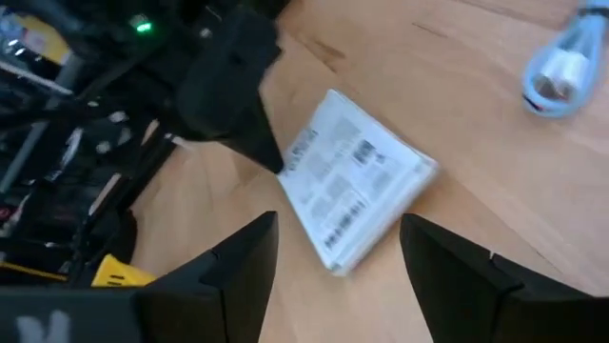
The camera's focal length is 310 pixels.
* **measured depth of the surface at x=369, y=45:** 26.7 cm
* **the surface at x=342, y=167 camera distance:** 21.4 cm
* **the surface at x=329, y=301–the surface at x=342, y=167 distance:** 8.8 cm
* **viewer distance to the surface at x=589, y=106:** 14.4 cm
* **the surface at x=540, y=223 depth estimate:** 13.9 cm
* **the surface at x=225, y=213 observed depth:** 31.5 cm
* **depth reading for the surface at x=329, y=301:** 19.5 cm
